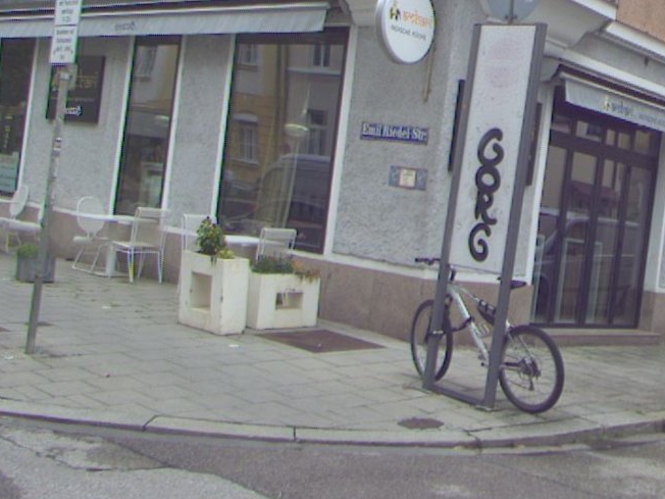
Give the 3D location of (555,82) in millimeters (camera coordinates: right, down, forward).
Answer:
(2523, -1829, 11177)

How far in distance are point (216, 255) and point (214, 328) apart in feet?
2.17

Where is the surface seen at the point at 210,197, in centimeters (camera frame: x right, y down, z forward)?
(-144, -63, 1308)

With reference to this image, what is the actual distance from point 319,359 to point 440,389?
4.25ft

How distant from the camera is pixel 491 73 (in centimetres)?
798

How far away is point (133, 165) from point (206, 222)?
8.80 ft

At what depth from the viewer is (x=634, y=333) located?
1284cm

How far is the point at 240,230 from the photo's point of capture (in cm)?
1280

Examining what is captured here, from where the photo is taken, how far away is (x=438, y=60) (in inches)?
406

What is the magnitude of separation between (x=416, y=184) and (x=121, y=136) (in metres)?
5.63

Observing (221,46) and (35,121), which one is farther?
(35,121)

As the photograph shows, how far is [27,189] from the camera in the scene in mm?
16439

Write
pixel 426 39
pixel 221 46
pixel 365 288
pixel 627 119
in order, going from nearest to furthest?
1. pixel 426 39
2. pixel 365 288
3. pixel 627 119
4. pixel 221 46

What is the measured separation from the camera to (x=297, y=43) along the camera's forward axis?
1295 cm

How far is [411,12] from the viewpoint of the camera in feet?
32.7

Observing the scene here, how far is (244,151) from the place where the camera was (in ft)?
43.0

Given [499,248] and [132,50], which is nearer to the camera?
[499,248]

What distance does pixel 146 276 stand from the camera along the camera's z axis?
45.8 ft

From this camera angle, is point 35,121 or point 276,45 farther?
point 35,121

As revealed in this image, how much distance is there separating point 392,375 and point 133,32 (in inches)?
284

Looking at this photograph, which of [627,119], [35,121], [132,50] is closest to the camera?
[627,119]

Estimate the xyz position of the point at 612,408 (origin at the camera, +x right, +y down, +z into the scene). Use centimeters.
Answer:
(232, 128, 813)

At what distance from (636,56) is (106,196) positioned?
7472 mm
